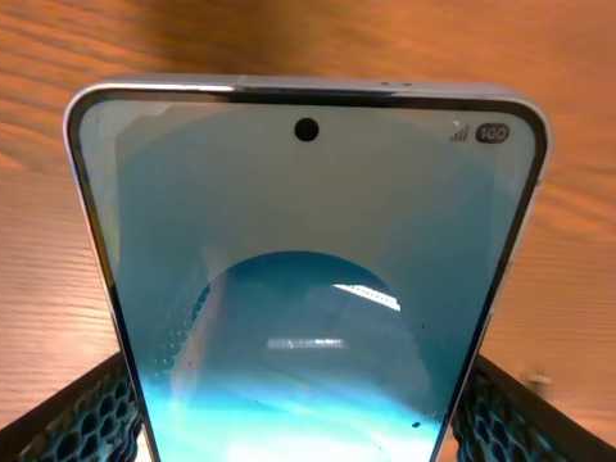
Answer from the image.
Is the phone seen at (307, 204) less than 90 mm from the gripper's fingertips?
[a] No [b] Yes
b
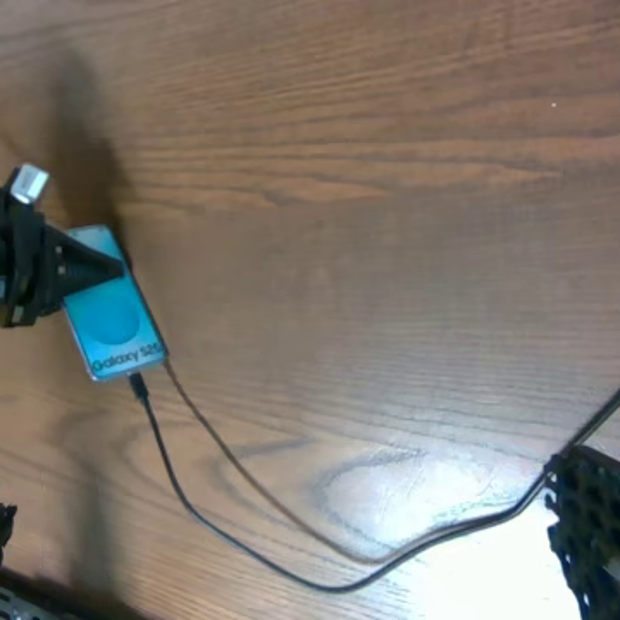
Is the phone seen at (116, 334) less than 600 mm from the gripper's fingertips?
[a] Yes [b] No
a
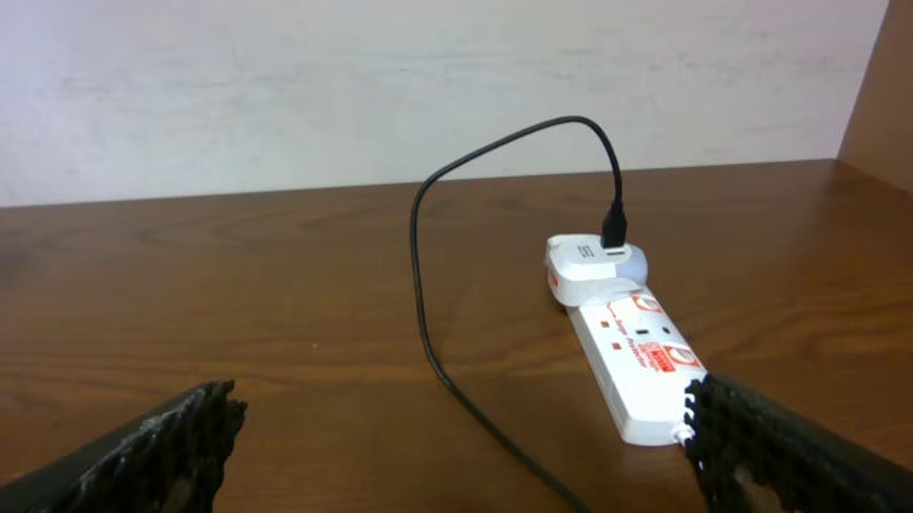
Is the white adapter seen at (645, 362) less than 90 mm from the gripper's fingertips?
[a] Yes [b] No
b
